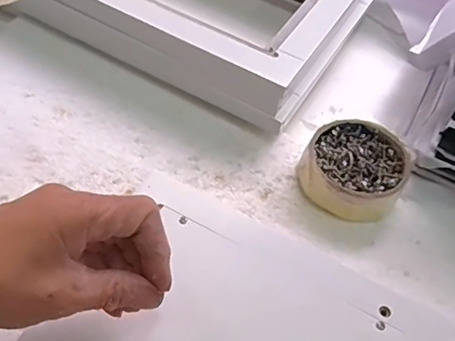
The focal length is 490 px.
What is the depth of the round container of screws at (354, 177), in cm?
41.7
